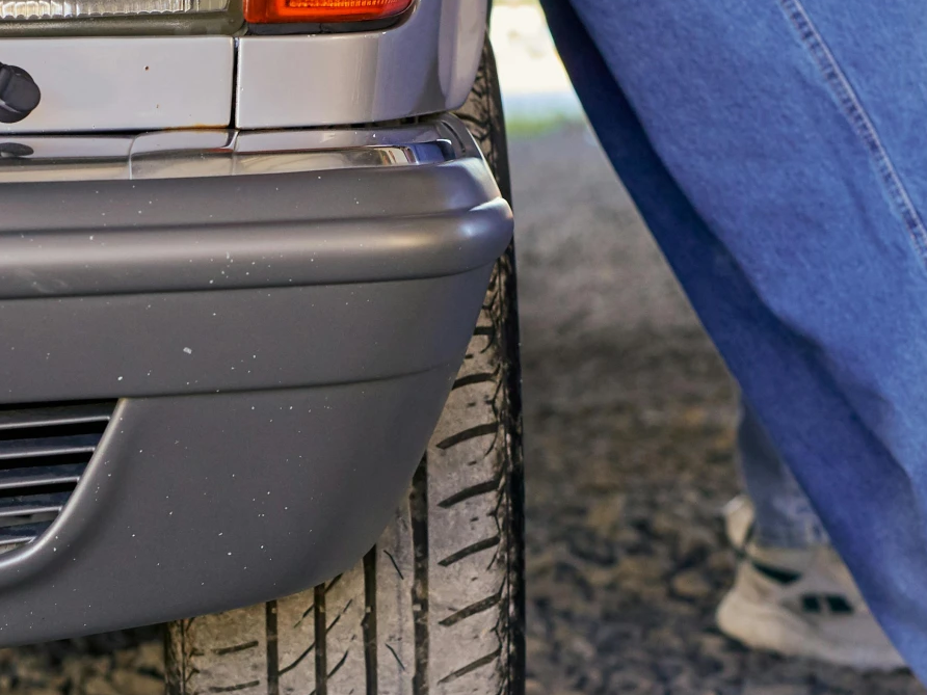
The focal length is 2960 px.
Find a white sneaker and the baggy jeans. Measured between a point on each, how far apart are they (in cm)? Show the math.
White sneaker: at (798, 602), depth: about 239.7 cm
Baggy jeans: at (824, 117), depth: about 184.2 cm
Gap in the image plane: about 37.0 cm
Depth gap = 239.7 - 184.2 = 55.5 cm
Total distance = sqrt(gap in the image plane^2 + depth gap^2) = sqrt(37.0^2 + 55.5^2) = 66.7 cm
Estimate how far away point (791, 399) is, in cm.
199.4
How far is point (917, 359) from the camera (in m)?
1.85
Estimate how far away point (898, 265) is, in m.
1.85
